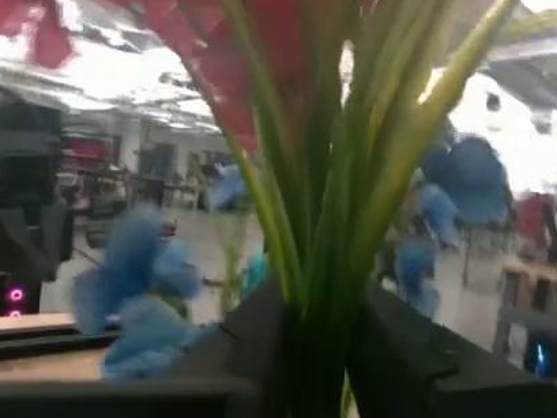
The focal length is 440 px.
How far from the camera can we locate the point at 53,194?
0.43 m

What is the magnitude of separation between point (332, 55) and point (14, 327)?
2.587 ft

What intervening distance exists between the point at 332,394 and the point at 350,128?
0.172 feet

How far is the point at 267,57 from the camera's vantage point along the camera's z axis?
8.8cm

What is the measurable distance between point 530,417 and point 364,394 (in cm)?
5.1

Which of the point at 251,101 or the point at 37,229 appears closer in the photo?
the point at 251,101

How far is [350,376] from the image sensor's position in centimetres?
9.0

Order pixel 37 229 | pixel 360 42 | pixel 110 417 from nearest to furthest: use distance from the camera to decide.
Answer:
pixel 110 417, pixel 360 42, pixel 37 229

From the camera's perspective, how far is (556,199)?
10.445ft

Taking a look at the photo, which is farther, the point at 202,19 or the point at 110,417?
the point at 202,19

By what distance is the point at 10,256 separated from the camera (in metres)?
0.40

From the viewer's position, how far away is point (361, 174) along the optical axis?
0.279 feet

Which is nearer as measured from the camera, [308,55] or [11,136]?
[308,55]

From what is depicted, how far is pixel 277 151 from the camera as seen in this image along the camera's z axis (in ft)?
0.29

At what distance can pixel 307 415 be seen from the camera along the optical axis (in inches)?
3.41

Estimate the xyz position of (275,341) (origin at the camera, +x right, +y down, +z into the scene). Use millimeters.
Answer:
(0, 21, 69)

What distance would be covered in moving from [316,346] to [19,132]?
0.46 metres

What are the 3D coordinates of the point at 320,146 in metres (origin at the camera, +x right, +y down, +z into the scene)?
(0.008, -0.012, 0.086)

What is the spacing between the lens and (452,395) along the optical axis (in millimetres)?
56

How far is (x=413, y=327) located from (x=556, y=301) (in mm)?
3544

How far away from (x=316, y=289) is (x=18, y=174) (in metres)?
0.43

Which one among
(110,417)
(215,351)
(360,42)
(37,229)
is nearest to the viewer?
(110,417)

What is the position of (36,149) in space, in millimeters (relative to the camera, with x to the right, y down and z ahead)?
(-243, -60, 440)
